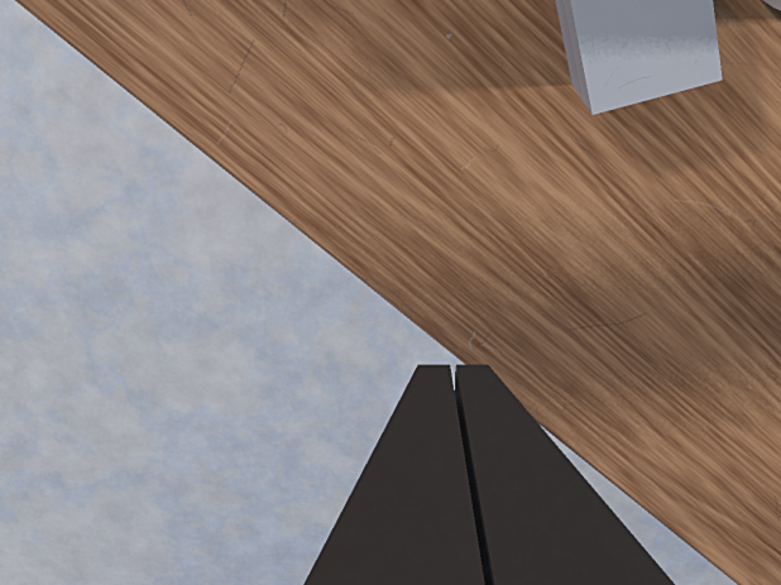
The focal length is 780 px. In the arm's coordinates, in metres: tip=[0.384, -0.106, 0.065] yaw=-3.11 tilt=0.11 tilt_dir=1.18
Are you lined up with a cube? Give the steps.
Cube: at (638, 24)
Where the gripper would land: (441, 144)
Offset right in the image ≈ 0.051 m
Offset up in the image ≈ 0.045 m
Image right, in the arm's axes = (cos(yaw), sin(yaw)) = (cos(-3.11), sin(-3.11)) = (-1.000, -0.032)
Image up, in the arm's axes = (-sin(yaw), cos(yaw)) = (0.032, -1.000)
Move = offset right · image right + offset up · image up = 0.051 · (-1.000, -0.032) + 0.045 · (0.032, -1.000) = (-0.050, -0.047) m
New position = tip + move = (0.384, -0.106) + (-0.050, -0.047) = (0.334, -0.153) m
Length of the move = √((-0.050)² + (-0.047)²) = 0.069 m
Lined up (within 0.02 m)? 0.069 ≥ 0.02, so no
